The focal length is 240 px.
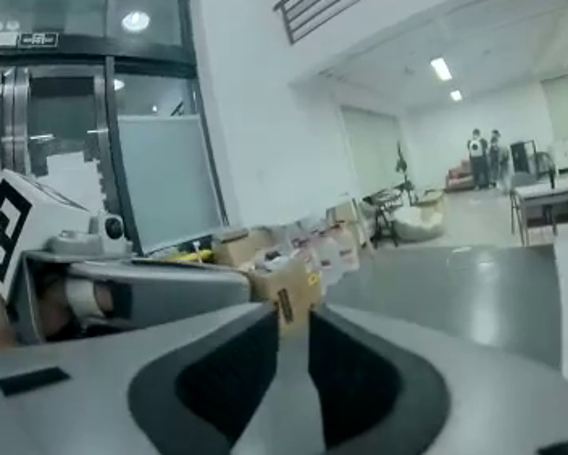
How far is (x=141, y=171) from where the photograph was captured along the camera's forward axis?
2.05 meters

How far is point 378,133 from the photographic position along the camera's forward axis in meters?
5.22

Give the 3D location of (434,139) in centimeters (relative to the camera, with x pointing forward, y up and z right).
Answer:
(606.1, 245.5, 444.4)

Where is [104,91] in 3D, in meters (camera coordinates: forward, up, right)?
(1.724, 1.176, -1.684)

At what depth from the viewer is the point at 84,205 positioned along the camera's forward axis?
1.70 m

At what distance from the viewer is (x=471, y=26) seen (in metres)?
1.95

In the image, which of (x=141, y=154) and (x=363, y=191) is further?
(x=363, y=191)

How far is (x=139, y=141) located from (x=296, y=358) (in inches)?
87.81

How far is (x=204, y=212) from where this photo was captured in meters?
2.50

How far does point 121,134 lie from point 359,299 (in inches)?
101.19

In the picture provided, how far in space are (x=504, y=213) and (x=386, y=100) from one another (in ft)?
12.78

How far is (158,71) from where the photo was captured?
83.30 inches

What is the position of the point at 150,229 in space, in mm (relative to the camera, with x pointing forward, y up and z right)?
(2131, -51, -1233)

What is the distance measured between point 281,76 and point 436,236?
3.40 metres

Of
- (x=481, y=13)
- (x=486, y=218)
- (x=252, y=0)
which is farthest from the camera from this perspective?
(x=486, y=218)

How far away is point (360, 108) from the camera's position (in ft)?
15.16

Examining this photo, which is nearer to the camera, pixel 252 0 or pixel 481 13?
pixel 481 13

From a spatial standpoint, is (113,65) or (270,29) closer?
(113,65)

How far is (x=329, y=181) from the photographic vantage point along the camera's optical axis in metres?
3.52

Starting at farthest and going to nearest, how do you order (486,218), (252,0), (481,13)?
(486,218)
(252,0)
(481,13)

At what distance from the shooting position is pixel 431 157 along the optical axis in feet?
20.70

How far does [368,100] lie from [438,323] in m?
4.85

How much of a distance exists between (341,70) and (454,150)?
4.77 metres
